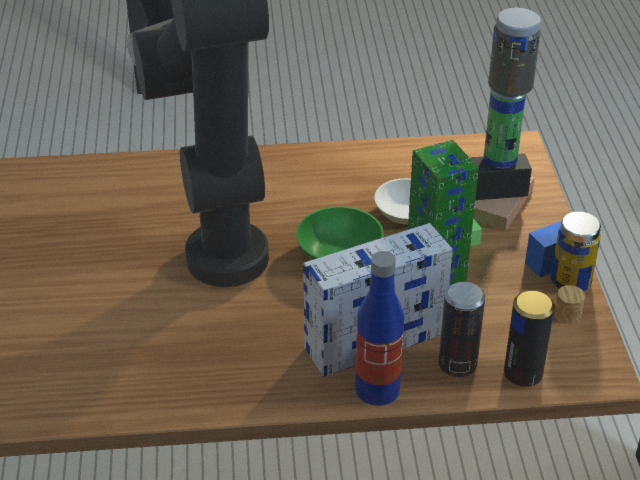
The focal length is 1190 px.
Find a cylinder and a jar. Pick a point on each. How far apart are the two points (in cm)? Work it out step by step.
Cylinder: pixel (569, 304), depth ≈ 167.2 cm
Jar: pixel (514, 52), depth ≈ 169.9 cm
Offset in the image plane ≈ 36.6 cm
Depth offset = 169.9 − 167.2 = 2.7 cm
Distance = √(offset in the image plane² + depth offset²) = √(36.6² + 2.7²) = 36.7 cm
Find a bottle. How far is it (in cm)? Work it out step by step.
Pixel: (380, 335)
Edge pixels: (357, 327), (403, 329)
Span in pixels = √((403 − 357)² + (329 − 327)²) = 46 px
Real span ≈ 5.8 cm
Depth = focal length × real span ÷ span in pixels = 1190 × 5.8 ÷ 46 = 150.0 cm
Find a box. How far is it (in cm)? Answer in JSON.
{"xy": [503, 179], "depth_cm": 185.0}
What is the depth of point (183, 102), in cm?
379.5
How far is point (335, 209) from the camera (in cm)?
183.7
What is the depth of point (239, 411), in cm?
156.8
